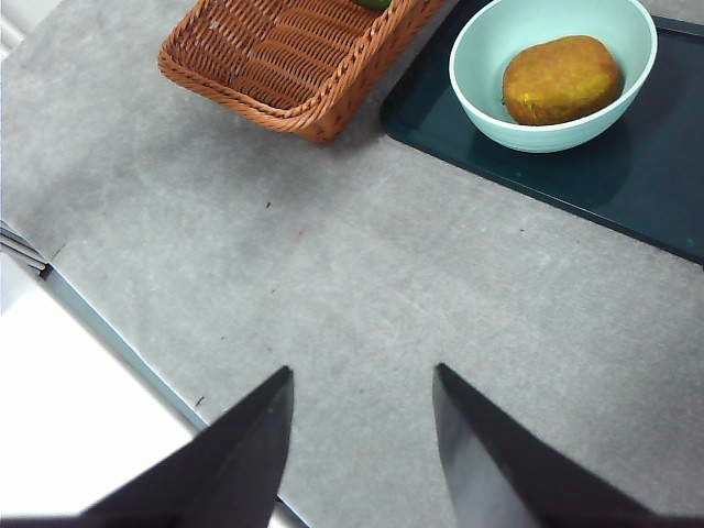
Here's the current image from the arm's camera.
From the lens, the brown wicker basket at (297, 55) is about 45.2 cm away.
Of the pair the brown fruit at (561, 79) and the surface at (440, 25), the one farther out is the surface at (440, 25).
Of the surface at (651, 367) and the surface at (532, 266), the one nearer the lens is the surface at (651, 367).
The surface at (439, 212) is at a depth of 35.0 cm.
